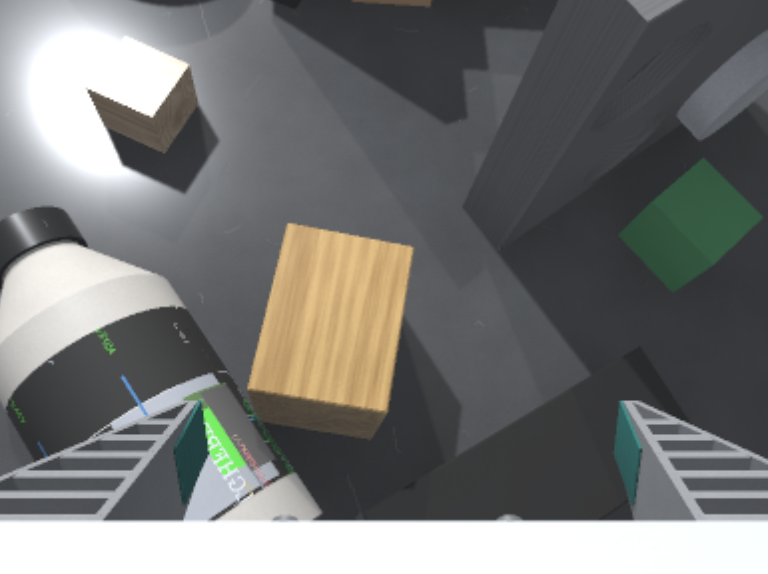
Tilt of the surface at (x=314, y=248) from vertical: 90 degrees
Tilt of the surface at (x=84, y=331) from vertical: 85 degrees
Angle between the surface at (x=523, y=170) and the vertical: 0 degrees
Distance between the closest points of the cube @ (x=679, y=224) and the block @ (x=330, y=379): 4.1 inches
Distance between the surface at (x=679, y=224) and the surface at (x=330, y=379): 6.1 inches
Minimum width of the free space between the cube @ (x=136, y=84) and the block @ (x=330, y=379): 3.0 inches
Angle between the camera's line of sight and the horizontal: 70 degrees
